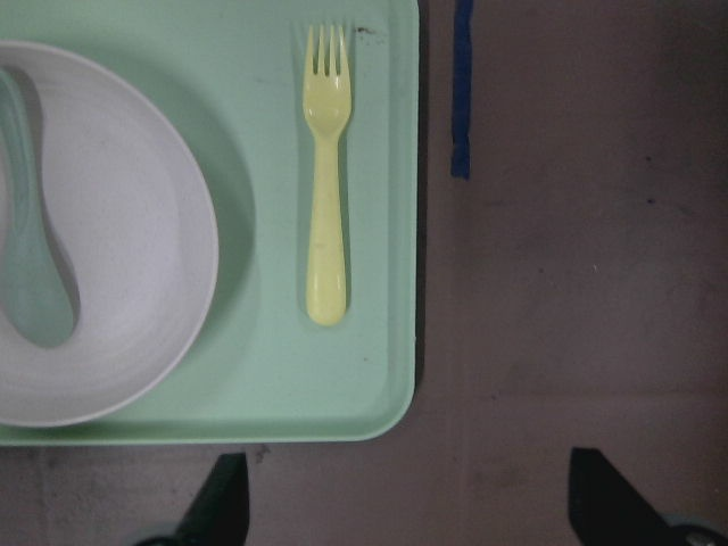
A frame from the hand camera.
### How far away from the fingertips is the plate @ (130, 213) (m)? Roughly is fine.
0.21

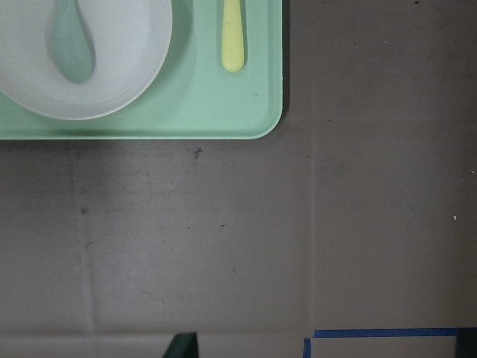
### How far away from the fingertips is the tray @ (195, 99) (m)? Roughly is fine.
0.33

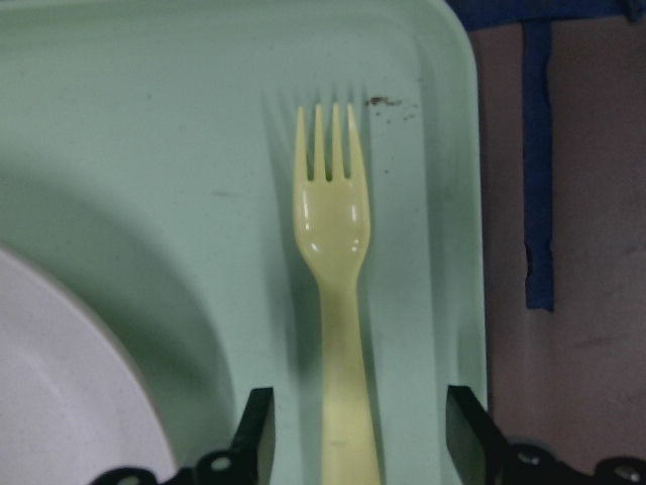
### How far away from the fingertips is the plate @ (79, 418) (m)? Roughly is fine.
0.10

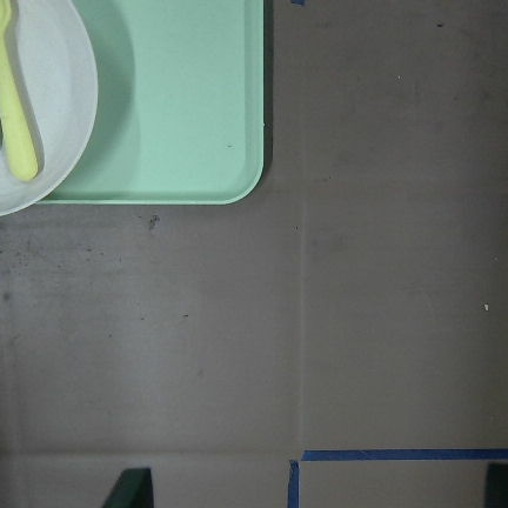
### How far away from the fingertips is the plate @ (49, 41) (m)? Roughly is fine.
0.39

